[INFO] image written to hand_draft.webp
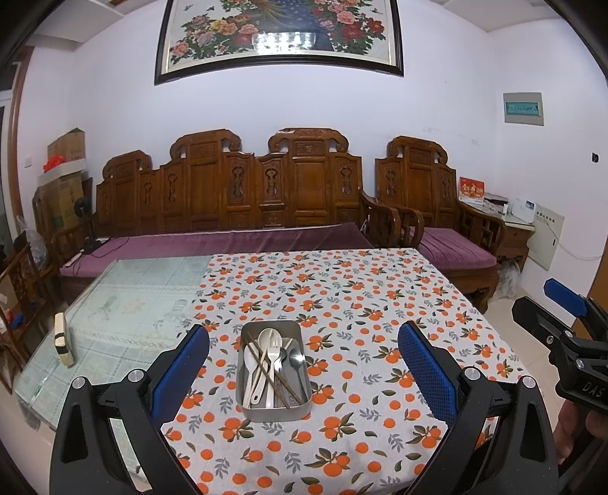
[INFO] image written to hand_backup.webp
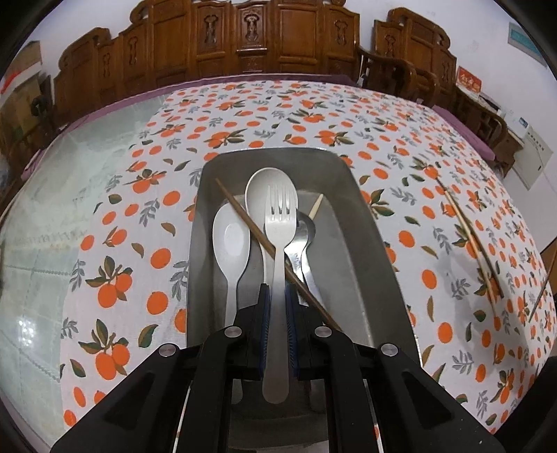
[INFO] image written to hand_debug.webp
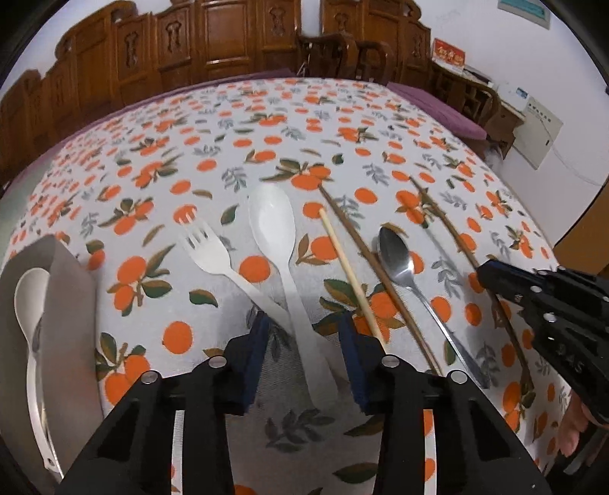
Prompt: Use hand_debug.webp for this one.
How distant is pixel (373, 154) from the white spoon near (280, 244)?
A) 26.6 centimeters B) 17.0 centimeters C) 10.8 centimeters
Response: B

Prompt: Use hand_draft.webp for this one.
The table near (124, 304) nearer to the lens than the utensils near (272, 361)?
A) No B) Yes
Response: A

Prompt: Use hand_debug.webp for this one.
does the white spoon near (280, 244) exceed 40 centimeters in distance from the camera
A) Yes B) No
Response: B

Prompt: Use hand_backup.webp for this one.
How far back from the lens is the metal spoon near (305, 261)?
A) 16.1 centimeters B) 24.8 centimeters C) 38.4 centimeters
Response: A

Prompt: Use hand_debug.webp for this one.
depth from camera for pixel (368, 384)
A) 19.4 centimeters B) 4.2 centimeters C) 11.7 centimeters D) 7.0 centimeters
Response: D

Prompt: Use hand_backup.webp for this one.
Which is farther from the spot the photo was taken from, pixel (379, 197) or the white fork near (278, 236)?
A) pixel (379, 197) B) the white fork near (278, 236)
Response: A

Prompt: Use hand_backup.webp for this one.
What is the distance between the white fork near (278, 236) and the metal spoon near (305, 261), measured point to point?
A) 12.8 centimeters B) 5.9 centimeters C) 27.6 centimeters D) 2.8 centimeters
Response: D

